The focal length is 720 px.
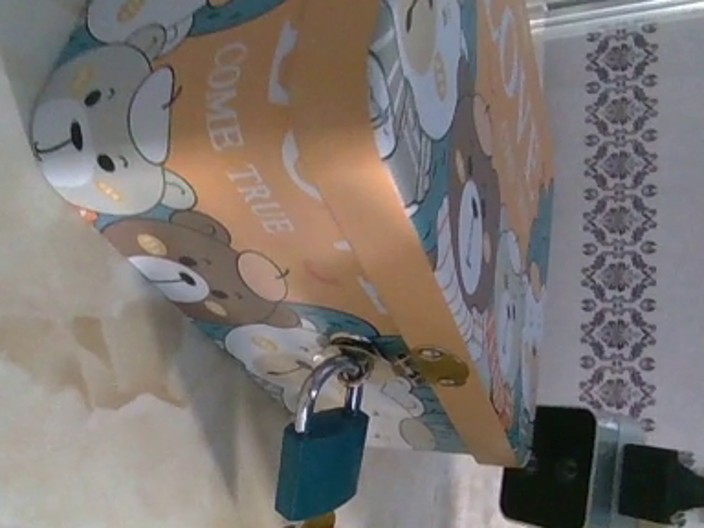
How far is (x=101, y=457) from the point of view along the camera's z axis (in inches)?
6.09

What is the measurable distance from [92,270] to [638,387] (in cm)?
68.2

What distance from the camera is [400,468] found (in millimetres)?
344

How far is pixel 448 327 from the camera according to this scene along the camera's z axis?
157 mm

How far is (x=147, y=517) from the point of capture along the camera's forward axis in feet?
0.554

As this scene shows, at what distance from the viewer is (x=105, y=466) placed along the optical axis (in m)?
0.156

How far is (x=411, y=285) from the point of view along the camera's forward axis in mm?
145

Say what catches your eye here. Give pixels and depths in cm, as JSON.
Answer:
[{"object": "padlock", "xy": [319, 466], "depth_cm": 17.8}]

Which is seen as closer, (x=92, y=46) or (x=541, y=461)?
(x=92, y=46)

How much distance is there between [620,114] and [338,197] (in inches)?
29.60

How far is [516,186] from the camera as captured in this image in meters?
0.218

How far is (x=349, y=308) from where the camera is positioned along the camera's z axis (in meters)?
0.162

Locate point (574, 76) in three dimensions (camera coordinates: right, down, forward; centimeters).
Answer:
(24.3, -20.5, 83.1)

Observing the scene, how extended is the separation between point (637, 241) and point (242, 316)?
670 millimetres

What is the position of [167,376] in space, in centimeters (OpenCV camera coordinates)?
(-4.7, 2.8, 17.8)

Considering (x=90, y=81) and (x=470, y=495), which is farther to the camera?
(x=470, y=495)

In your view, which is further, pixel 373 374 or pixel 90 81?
pixel 373 374

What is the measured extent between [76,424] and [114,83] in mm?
71
